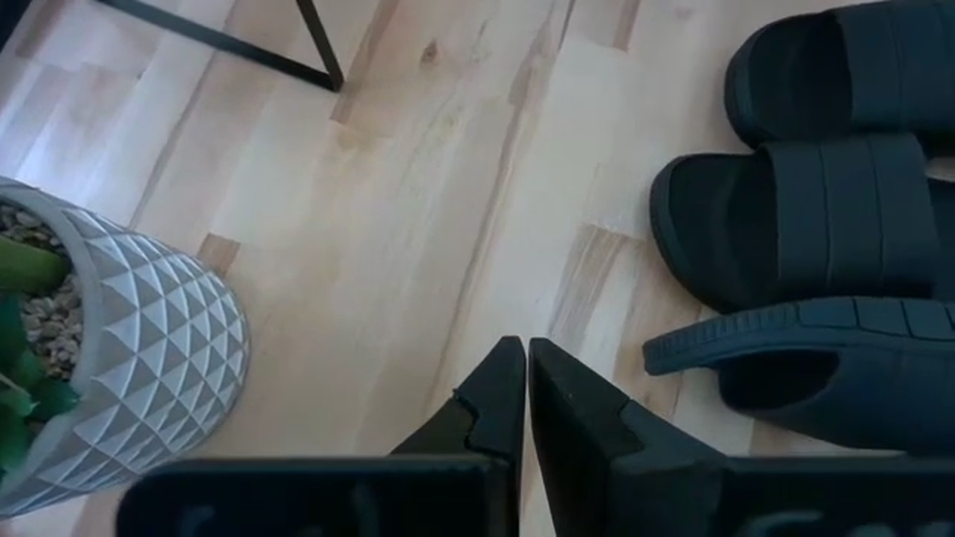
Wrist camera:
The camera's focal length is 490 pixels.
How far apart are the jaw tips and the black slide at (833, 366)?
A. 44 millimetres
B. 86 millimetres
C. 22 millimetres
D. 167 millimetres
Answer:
D
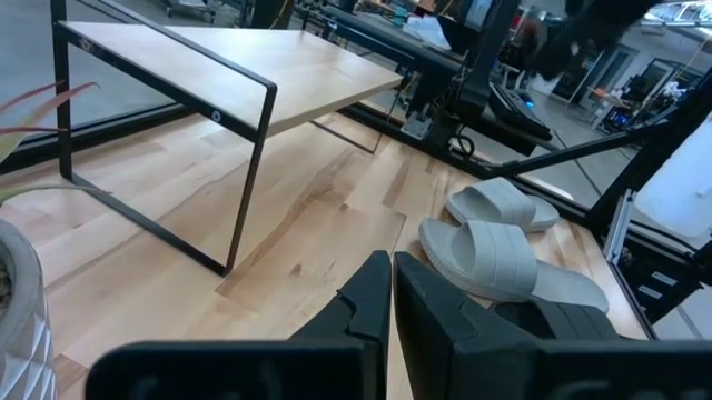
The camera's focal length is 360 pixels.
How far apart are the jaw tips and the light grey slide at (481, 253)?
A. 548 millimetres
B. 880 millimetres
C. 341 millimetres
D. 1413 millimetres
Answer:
C
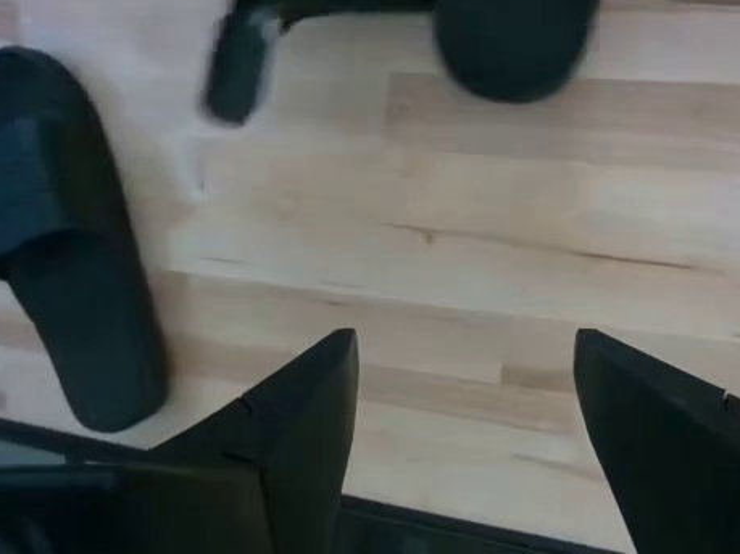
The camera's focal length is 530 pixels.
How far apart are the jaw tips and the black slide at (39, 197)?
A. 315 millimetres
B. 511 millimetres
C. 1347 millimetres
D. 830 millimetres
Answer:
A
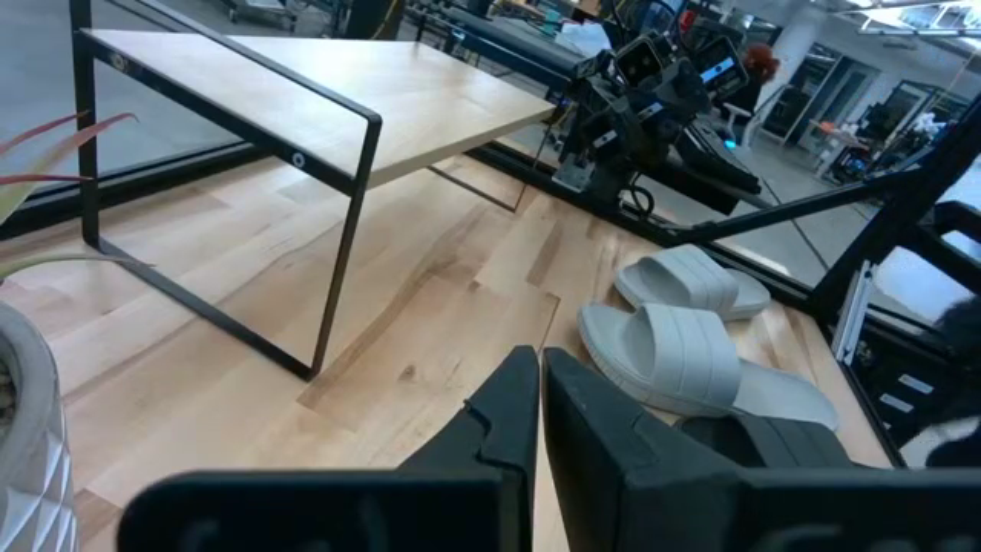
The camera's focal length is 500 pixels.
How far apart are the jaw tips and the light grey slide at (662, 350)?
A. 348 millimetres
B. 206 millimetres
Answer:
A
